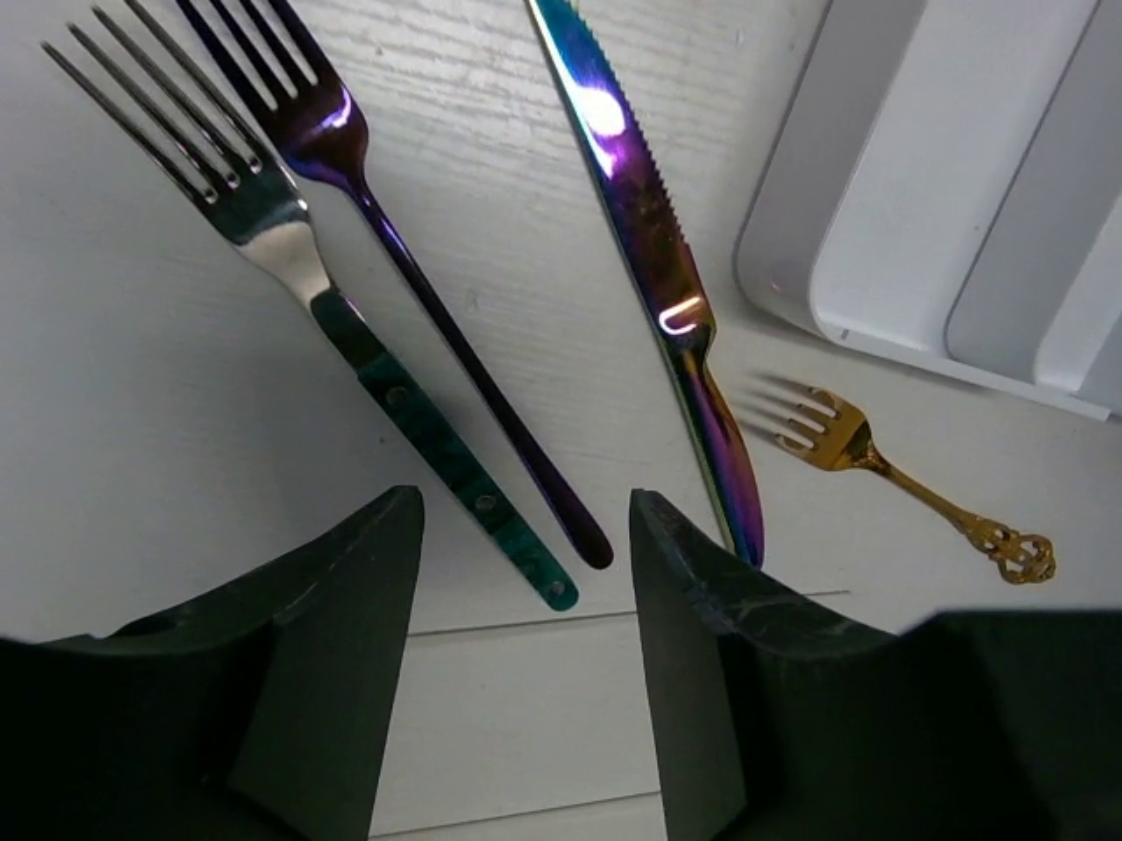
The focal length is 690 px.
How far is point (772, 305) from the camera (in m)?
0.211
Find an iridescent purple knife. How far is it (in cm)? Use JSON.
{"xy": [621, 162], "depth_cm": 19.9}
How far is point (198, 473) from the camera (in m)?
0.204
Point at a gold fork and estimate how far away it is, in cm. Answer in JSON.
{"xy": [844, 445], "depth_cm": 26.0}
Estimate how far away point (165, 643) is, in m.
0.066
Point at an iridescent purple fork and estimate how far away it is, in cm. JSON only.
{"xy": [318, 130], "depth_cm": 17.7}
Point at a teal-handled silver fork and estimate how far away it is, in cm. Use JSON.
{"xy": [251, 200], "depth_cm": 17.9}
